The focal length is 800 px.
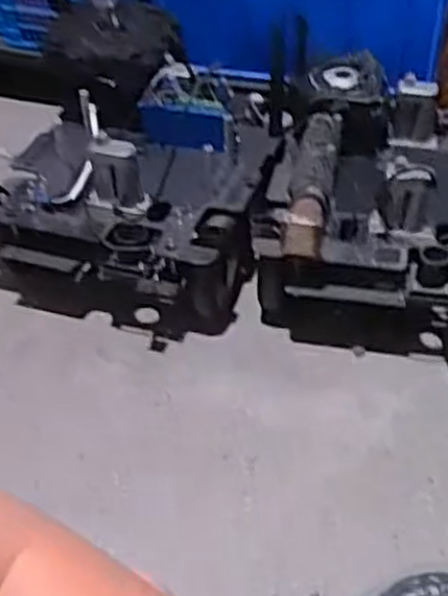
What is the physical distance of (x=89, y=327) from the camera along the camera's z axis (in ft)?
4.395

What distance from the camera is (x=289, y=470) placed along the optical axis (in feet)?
3.660

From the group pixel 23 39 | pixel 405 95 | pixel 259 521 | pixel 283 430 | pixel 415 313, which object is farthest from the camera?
pixel 23 39

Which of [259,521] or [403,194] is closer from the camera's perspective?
[259,521]

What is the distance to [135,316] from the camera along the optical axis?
1.354 m

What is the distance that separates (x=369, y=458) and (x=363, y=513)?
9.5cm

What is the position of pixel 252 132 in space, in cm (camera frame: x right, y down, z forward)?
(5.4, -30.6, 151.9)

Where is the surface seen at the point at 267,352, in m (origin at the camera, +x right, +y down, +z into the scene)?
(0.072, 0.089, 1.297)

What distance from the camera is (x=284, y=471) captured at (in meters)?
1.116

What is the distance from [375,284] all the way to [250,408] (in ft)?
0.888

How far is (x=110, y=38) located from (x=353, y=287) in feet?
1.922

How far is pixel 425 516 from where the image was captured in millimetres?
1040

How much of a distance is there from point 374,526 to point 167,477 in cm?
29.6

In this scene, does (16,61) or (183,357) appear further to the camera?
(16,61)

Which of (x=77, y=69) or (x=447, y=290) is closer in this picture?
(x=447, y=290)

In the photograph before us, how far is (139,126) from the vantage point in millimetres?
1407

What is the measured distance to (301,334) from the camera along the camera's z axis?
1.328 m

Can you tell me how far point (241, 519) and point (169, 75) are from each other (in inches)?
30.36

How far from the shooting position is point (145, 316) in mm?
1355

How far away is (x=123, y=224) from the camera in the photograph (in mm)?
1285

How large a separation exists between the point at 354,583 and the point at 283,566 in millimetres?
94

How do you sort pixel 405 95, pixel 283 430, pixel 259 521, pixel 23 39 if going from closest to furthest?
pixel 259 521 → pixel 283 430 → pixel 405 95 → pixel 23 39

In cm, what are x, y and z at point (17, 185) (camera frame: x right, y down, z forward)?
(-34.2, -18.4, 137.7)
